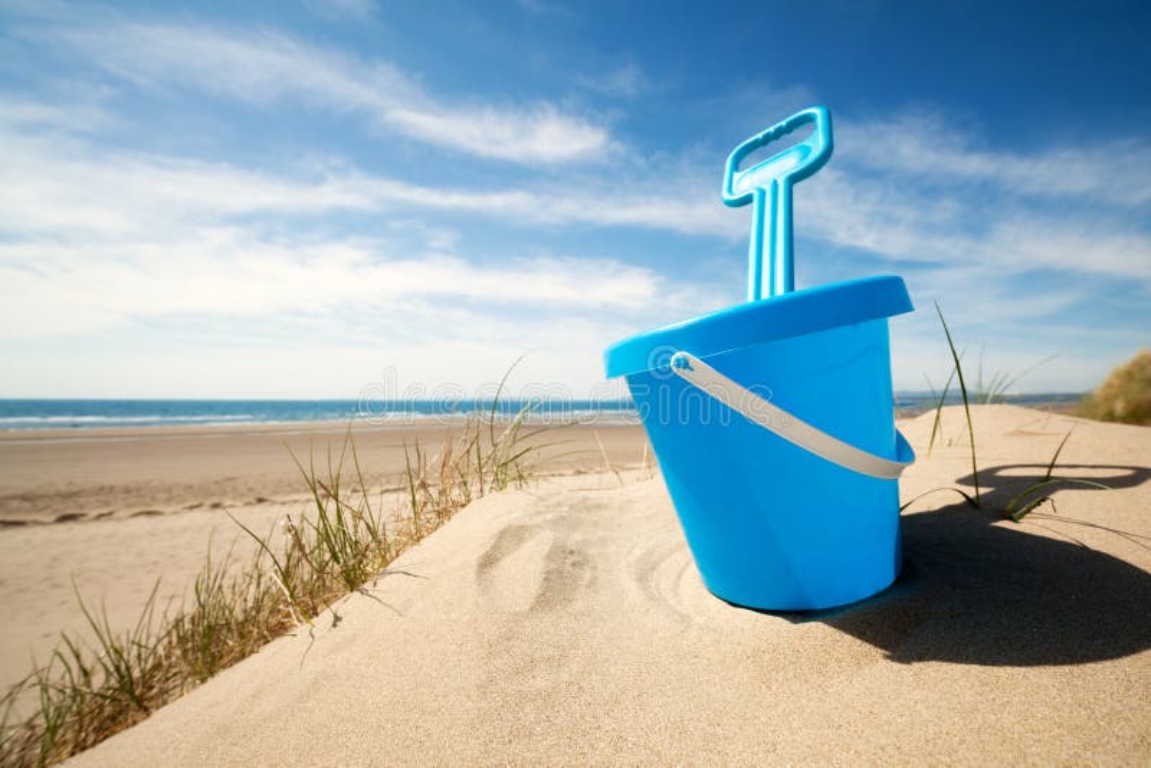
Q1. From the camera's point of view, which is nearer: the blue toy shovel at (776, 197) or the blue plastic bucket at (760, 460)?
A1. That would be the blue plastic bucket.

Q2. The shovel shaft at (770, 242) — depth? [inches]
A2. The depth is 14.8 in.

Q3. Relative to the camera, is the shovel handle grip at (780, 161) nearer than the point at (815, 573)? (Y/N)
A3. N

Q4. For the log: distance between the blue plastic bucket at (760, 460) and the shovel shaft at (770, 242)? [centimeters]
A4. It's about 15.1 cm.

